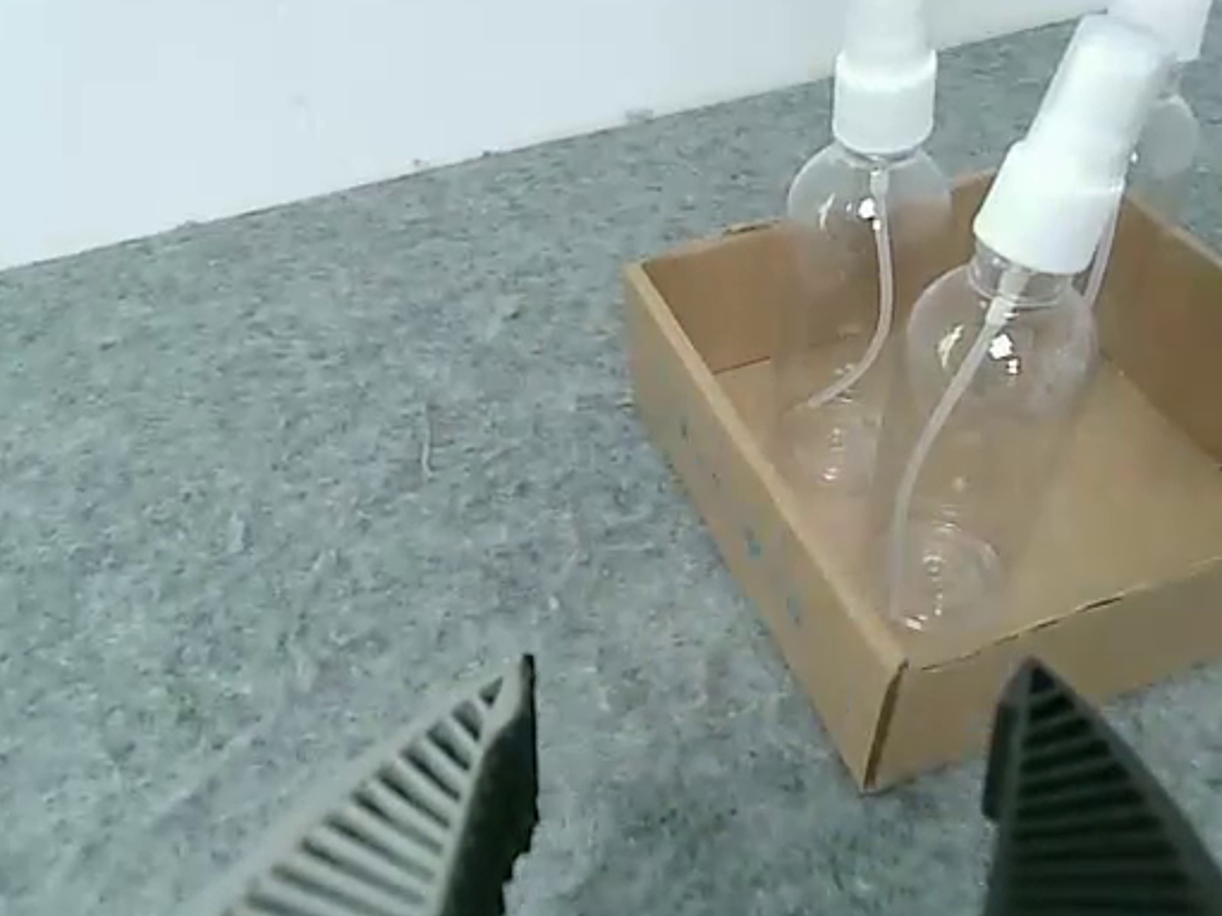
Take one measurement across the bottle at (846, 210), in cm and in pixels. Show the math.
Physical size ≈ 4.0 cm
Edge pixels: (791, 194), (938, 237)
Apparent size = √((938 - 791)² + (237 - 194)²) = 153 px
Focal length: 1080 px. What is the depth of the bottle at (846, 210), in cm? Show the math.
Depth = focal length × physical size / apparent size = 1080 × 4.0 / 153 = 28.2 cm
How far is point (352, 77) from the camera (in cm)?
44.7
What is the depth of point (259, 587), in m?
0.33
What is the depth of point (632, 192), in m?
0.45
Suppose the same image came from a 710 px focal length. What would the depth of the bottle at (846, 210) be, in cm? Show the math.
Depth = focal length × physical size / apparent size = 710 × 4.0 / 153 = 18.6 cm
